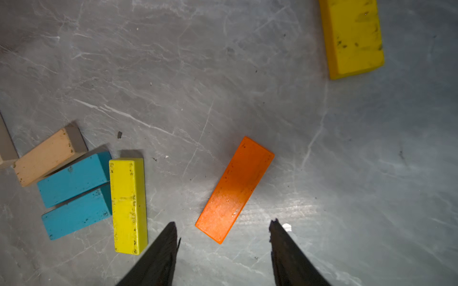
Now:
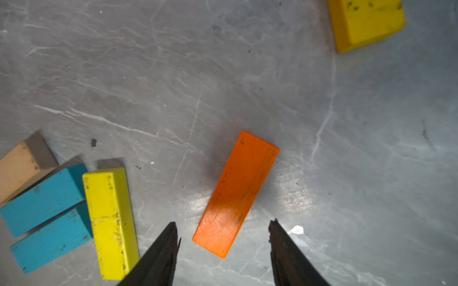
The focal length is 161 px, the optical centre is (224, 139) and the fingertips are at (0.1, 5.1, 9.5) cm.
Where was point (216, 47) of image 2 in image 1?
[229, 65]
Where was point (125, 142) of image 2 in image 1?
[146, 137]
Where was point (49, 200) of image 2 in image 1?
[79, 179]
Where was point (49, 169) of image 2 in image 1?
[81, 153]
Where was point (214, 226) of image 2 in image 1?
[214, 215]
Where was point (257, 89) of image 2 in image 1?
[260, 103]
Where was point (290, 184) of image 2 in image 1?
[282, 186]
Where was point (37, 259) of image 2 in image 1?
[62, 228]
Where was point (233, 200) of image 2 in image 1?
[232, 194]
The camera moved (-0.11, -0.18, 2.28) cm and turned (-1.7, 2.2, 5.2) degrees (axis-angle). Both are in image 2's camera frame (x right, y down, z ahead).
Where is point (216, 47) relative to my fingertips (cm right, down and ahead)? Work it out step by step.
Same point in image 1: (229, 65)
Lens distortion: small
Corrected for the turn = (229, 65) rotated by (1.7, -2.2, -5.2) degrees = (216, 59)
Parallax in y = 59 − 47 = 12 px
Pixels from centre = 59 − 139 = -80 px
Depth = (focal length × move down − pixels from centre × move ahead) ÷ parallax = (161 × (-0.18) − (-80) × 2.28) ÷ 12 = (-28.98 − (-182.4)) ÷ 12 = 153.42 ÷ 12 = 12.8 cm
Right of the camera ≈ -0.6 cm
Down from the camera ≈ -6.9 cm
From the fingertips = (right, down, depth) − fingertips = (-0.6, -6.9, 12.8) − (0.1, 5.1, 9.5) = (-0.7, -12.0, 3.3) cm
Between the fingers? no
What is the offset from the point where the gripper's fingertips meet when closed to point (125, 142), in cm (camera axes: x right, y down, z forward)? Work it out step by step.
Same point in image 1: (146, 137)
Lens distortion: small
Corrected for the turn = (146, 137) rotated by (1.7, -2.2, -5.2) degrees = (138, 140)
Parallax in x = 138 − 125 = 13 px
Pixels from centre = 138 − 224 = -86 px
Depth = (focal length × move right − pixels from centre × move ahead) ÷ parallax = (161 × (-0.11) − (-86) × 2.28) ÷ 13 = (-17.71 − (-196.08)) ÷ 13 = 178.37 ÷ 13 = 13.7 cm
Right of the camera = (x − centre x) × depth ÷ focal length = (125 − 224) × 13.7 ÷ 161 = -8.4 cm
Down from the camera = (y − centre y) × depth ÷ focal length = (142 − 139) × 13.7 ÷ 161 = 0.3 cm
From the fingertips = (right, down, depth) − fingertips = (-8.4, 0.3, 13.7) − (0.1, 5.1, 9.5) = (-8.5, -4.8, 4.2) cm
Between the fingers? no
